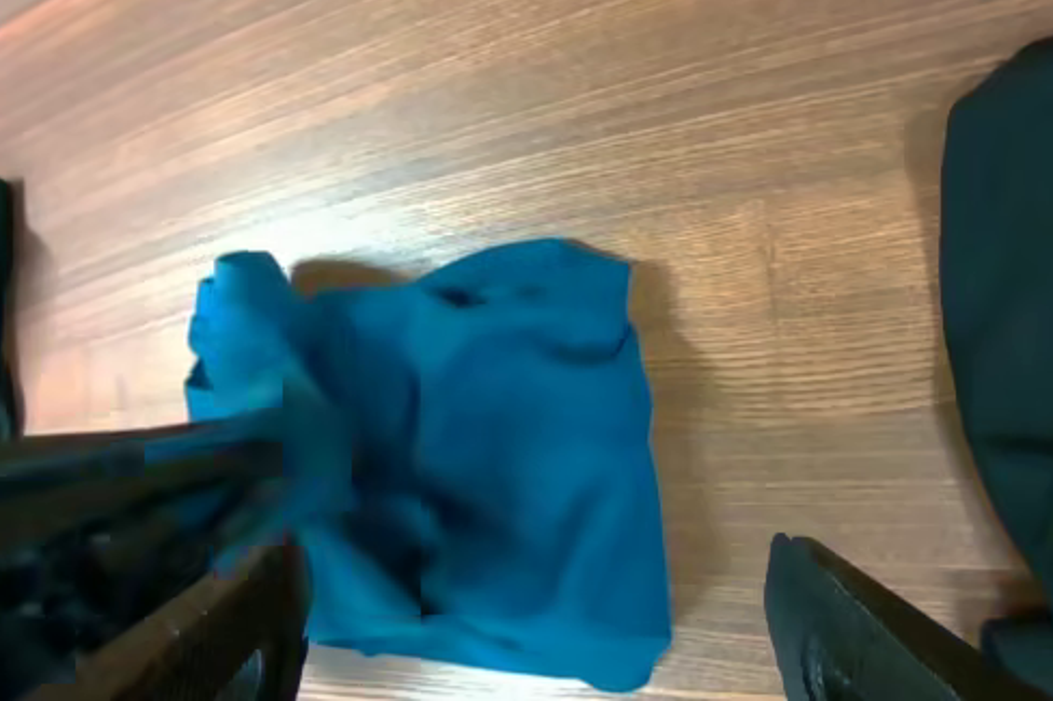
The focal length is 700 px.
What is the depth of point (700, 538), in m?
0.323
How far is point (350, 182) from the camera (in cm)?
41.4
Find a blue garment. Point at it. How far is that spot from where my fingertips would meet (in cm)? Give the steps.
Where the fingertips would meet: pixel (550, 567), depth ≈ 9.5 cm
Blue garment: pixel (456, 380), depth ≈ 32.3 cm
Forward = object depth - fingertip depth = 32.3 - 9.5 = 22.8 cm
Right of the fingertips ≈ -4.4 cm
Down from the fingertips ≈ -0.3 cm
Straight-line distance = √(forward² + right² + down²) = √(22.8² + (-4.4)² + (-0.3)²) = 23.2 cm
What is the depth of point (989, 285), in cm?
26.7
